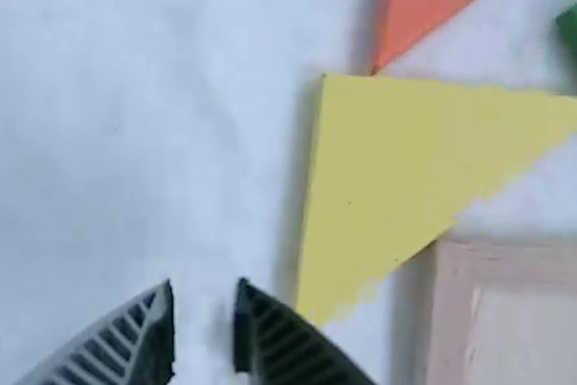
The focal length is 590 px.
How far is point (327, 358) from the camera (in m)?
0.104
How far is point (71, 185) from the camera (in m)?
0.161
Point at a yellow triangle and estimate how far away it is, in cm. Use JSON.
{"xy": [406, 151], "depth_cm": 14.7}
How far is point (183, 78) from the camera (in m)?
0.156
